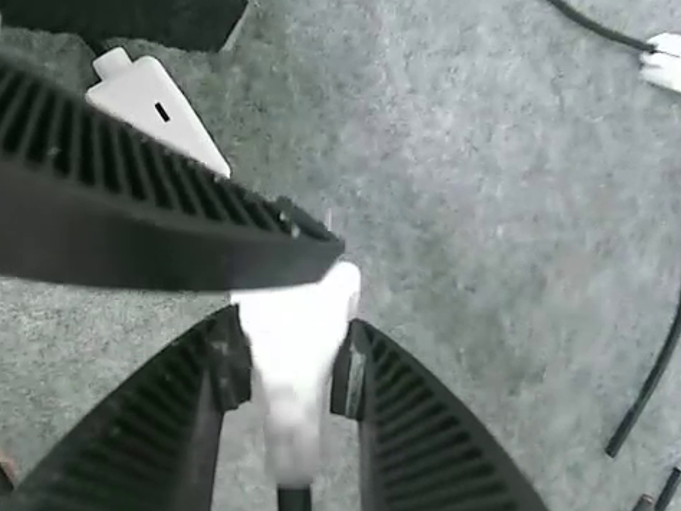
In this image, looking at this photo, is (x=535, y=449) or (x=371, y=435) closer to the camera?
(x=371, y=435)

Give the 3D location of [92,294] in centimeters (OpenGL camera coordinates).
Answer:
(-9.3, -1.5, -24.2)

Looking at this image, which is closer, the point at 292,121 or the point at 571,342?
the point at 292,121

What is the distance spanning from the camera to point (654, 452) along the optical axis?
319 mm

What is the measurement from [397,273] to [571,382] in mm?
100

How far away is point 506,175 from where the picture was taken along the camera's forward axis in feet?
0.87

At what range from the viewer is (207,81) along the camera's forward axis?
0.760 feet

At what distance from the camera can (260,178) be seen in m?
0.24

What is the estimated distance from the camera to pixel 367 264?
262 mm

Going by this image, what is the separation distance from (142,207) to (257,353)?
4.5cm

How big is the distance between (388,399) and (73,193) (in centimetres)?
5.9

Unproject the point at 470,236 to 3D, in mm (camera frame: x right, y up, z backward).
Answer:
(54, 8, -268)

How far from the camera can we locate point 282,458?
0.380ft

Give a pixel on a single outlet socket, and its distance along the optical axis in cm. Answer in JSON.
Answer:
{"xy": [150, 104], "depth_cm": 21.3}

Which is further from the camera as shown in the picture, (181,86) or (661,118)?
(661,118)

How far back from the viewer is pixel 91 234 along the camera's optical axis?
3.29 inches

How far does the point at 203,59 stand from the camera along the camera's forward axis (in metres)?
0.23

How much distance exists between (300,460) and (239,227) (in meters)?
0.04

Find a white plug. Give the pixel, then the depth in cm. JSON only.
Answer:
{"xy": [295, 431], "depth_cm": 11.7}
